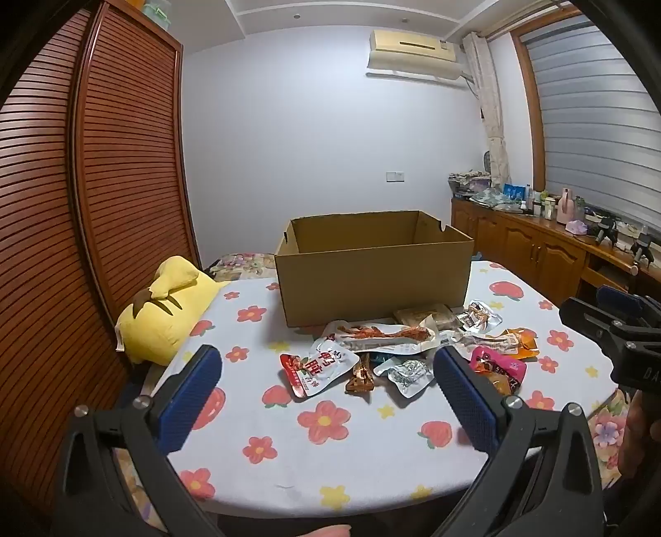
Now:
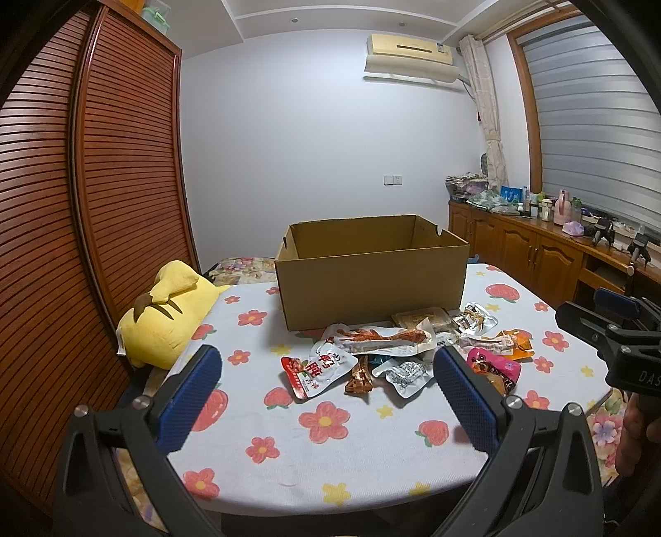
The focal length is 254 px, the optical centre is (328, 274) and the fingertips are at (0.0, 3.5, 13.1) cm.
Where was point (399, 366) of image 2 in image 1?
[401, 364]
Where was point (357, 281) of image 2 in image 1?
[359, 276]
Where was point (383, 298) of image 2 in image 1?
[386, 295]
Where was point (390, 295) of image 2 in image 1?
[392, 291]
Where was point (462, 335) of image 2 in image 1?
[465, 333]
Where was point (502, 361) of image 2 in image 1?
[507, 360]
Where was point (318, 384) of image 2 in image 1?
[318, 383]
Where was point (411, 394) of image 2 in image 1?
[413, 394]
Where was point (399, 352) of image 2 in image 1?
[401, 350]
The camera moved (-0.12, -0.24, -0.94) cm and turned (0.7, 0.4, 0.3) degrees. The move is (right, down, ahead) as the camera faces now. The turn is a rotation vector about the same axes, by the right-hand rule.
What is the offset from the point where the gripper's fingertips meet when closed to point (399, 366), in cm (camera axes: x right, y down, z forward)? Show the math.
Same point in image 1: (401, 364)
Lens distortion: small
Corrected for the turn = (401, 364) rotated by (-0.7, -0.4, -0.3) degrees = (400, 367)
Disparity in x = 400 − 399 = 1 px, too small to triangulate
Depth by eye ≈ 28.9 cm
Right of the camera ≈ 8.7 cm
Down from the camera ≈ 11.3 cm
Offset = (right, down, depth) − fingertips = (8.7, 11.3, 28.9) − (0.0, 3.5, 13.1) = (8.7, 7.8, 15.8) cm
Between the fingers? no
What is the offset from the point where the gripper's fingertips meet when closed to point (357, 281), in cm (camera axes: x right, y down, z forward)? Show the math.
Same point in image 1: (359, 276)
Lens distortion: small
Corrected for the turn = (359, 276) rotated by (-0.7, -0.4, -0.3) degrees = (357, 279)
Disparity in y = 279 − 281 = -2 px, too small to triangulate
Depth by eye ≈ 36.8 cm
Right of the camera = (x − centre x) × depth / focal length = (357 − 328) × 36.8 / 254 = 4.2 cm
Down from the camera = (y − centre y) × depth / focal length = (281 − 274) × 36.8 / 254 = 1.0 cm
Offset = (right, down, depth) − fingertips = (4.2, 1.0, 36.8) − (0.0, 3.5, 13.1) = (4.2, -2.5, 23.7) cm
Between the fingers? no
